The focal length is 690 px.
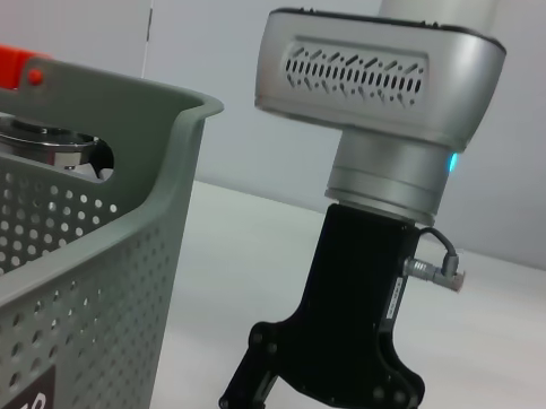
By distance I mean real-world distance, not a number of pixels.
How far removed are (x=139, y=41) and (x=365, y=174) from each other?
0.651 meters

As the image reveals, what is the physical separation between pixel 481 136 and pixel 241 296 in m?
0.388

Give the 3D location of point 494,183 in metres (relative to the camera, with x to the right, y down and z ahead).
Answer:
(0.259, -0.025, 0.826)

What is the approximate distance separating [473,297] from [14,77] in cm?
48.7

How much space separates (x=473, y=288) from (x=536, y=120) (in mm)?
220

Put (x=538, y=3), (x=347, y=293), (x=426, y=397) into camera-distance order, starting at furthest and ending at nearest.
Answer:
(x=538, y=3) → (x=426, y=397) → (x=347, y=293)

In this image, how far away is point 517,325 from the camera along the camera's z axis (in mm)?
643

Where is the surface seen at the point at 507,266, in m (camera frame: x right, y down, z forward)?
(0.267, 0.071, 0.809)

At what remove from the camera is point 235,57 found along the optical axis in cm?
87.5

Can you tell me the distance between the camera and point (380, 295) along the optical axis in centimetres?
30.3

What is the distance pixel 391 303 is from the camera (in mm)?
307

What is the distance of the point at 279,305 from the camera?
1.914ft

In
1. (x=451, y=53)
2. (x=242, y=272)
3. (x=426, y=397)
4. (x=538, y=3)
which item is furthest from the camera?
(x=538, y=3)

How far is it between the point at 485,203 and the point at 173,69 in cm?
42.6

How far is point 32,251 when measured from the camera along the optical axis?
15.94 inches

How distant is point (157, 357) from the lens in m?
0.353

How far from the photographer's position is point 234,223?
0.772m

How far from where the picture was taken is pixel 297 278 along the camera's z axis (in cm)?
64.9

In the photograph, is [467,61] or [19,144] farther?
[19,144]

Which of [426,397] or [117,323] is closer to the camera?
[117,323]

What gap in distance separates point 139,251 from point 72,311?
5.2 centimetres

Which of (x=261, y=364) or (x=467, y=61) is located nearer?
(x=467, y=61)

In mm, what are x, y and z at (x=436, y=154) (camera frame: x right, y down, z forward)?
(68, -21, 292)
